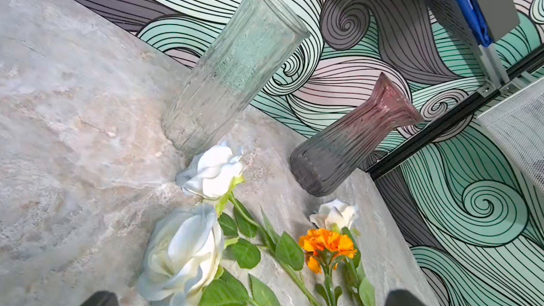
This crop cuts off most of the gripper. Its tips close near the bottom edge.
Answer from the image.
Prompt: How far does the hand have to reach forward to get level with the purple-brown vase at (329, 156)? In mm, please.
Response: 369 millimeters.

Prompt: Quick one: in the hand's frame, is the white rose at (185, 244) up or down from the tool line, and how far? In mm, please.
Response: Move the gripper 76 millimeters down.

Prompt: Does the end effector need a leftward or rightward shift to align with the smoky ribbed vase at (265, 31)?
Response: Right, I think.

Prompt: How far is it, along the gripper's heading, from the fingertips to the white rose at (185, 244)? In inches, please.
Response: 4.0 inches along the approach axis.

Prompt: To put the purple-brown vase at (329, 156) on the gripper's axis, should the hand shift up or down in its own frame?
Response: You'd move down.

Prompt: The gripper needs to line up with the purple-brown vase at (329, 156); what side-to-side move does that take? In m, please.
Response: About 0.138 meters right, I think.

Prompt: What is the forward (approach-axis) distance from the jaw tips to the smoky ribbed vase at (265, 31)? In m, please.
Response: Around 0.235 meters forward.

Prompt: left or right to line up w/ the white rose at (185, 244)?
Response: The white rose at (185, 244)? left.

